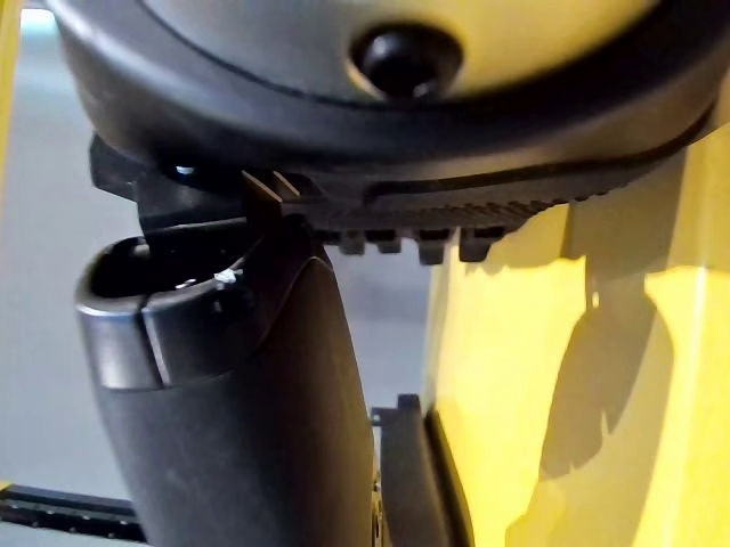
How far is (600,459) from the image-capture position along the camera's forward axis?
0.10m

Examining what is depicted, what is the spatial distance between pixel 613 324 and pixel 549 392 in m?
0.05

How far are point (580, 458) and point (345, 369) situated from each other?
0.09 meters

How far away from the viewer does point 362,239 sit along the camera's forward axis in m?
0.10

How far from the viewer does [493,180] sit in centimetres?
6.6

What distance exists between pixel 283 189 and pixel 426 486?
22.2 centimetres

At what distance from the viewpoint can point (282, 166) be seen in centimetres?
6.3

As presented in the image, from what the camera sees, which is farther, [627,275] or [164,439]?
[627,275]

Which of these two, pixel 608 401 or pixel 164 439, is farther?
pixel 608 401

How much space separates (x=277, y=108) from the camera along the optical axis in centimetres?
5.3

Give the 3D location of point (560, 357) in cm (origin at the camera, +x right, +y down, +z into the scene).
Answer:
(6.5, 2.7, 12.1)

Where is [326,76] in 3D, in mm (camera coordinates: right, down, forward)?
(-7, -29, 49)

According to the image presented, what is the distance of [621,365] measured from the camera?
0.305ft

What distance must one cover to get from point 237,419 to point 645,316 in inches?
3.66

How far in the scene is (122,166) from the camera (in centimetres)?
7.1

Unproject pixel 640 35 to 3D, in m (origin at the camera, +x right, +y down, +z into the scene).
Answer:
(0.037, -0.034, 0.047)

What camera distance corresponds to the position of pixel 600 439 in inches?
4.17

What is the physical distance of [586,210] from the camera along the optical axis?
0.11m

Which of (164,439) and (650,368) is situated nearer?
(164,439)

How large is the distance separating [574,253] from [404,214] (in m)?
0.06

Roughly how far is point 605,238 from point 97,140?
0.13 metres
